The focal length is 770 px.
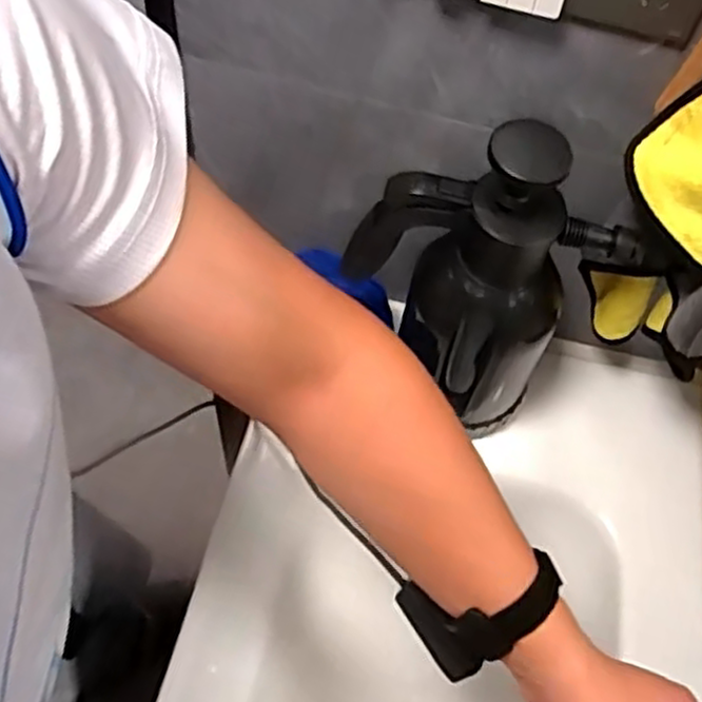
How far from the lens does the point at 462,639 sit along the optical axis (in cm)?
48.0

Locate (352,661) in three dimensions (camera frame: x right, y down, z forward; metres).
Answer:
(0.005, 0.253, 0.658)

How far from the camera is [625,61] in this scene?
490mm

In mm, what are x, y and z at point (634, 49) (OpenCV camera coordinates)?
(188, -201, 479)

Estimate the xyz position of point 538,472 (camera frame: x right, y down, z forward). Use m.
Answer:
(0.177, 0.114, 0.716)

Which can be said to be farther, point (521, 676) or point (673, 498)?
point (673, 498)

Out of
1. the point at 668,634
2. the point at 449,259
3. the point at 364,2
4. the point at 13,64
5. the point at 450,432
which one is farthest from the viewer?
the point at 668,634

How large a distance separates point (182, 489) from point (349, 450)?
3.981 ft

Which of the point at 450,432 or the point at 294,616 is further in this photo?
the point at 294,616

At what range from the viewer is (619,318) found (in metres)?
0.637

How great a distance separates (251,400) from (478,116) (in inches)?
11.55

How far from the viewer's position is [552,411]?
0.741 m

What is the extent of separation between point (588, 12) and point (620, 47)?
0.036 metres

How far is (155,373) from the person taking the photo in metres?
1.703

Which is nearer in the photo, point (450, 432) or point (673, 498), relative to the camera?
point (450, 432)

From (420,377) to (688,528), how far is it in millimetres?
378

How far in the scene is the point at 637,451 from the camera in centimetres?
71.4

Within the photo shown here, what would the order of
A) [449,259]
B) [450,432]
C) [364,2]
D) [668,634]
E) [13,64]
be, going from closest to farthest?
[13,64] < [450,432] < [364,2] < [449,259] < [668,634]

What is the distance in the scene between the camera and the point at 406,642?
2.167 ft

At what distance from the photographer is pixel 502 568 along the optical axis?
0.445 metres

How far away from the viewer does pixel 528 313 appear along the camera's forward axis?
0.589 m

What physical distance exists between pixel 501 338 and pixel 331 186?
0.648ft

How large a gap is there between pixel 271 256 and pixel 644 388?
50.1 centimetres
